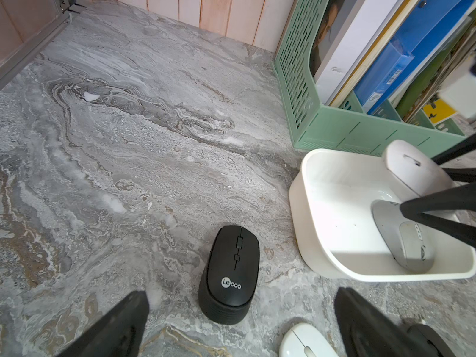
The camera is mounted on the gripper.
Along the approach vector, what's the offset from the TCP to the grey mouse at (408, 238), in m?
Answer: 0.156 metres
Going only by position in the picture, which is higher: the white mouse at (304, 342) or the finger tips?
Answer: the finger tips
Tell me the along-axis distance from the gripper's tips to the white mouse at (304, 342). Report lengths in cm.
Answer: 5.0 centimetres
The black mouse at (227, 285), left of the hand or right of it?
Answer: left
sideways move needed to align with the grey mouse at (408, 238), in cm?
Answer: right 23.6 centimetres
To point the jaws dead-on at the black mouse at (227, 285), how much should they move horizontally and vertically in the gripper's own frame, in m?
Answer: left 0.014 metres, down 0.085 metres
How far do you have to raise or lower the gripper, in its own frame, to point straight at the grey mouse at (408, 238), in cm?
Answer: down 10.5 centimetres
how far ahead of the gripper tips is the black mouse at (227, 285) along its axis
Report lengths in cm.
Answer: 7.1 centimetres
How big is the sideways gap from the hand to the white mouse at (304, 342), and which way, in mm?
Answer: right 64 millimetres
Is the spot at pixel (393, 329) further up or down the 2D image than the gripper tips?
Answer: down
